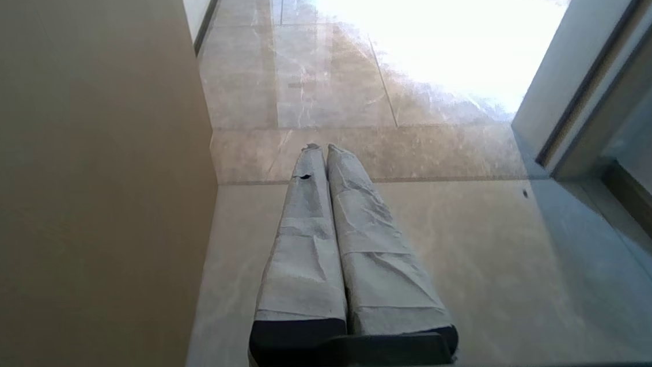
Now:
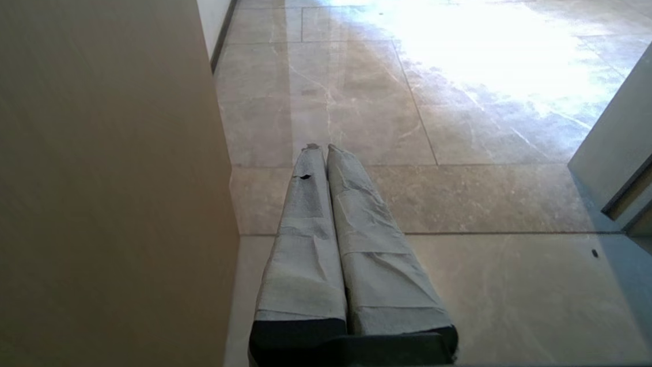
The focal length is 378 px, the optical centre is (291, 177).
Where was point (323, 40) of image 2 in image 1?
[301, 23]
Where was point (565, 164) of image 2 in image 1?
[509, 124]
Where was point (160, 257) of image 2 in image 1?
[143, 155]
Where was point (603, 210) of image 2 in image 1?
[537, 160]
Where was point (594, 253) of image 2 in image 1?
[525, 193]
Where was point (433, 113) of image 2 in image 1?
[397, 84]
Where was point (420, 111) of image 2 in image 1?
[385, 82]
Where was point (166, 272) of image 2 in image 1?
[148, 170]
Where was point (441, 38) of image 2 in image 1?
[410, 21]
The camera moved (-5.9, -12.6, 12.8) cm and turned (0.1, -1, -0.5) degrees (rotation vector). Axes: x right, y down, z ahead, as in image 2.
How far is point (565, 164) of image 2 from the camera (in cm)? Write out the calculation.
In image 1: (509, 124)
Lens distortion: small
Corrected for the turn = (509, 124) rotated by (-0.1, 1, 0.5) degrees = (518, 126)
Parallax in x = 518 - 565 = -47 px
Pixels from centre = 518 - 291 = 227 px
Depth = (focal length * move right - pixels from centre * move ahead) / parallax = (378 * (-5.9) - 227 * 12.8) / (-47) = (-2230.2 - 2905.6) / (-47) = -5135.8 / (-47) = 109.3 cm
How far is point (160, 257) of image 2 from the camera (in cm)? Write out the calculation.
In image 1: (143, 155)
Lens distortion: small
Corrected for the turn = (143, 155) rotated by (-0.1, 1, 0.5) degrees = (151, 155)
Parallax in y = 155 - 257 = -102 px
Pixels from centre = 155 - 177 = -22 px
Depth = (focal length * move down - pixels from centre * move ahead) / parallax = (378 * (-12.6) - (-22) * 12.8) / (-102) = (-4762.8 - (-281.6)) / (-102) = -4481.2 / (-102) = 43.9 cm
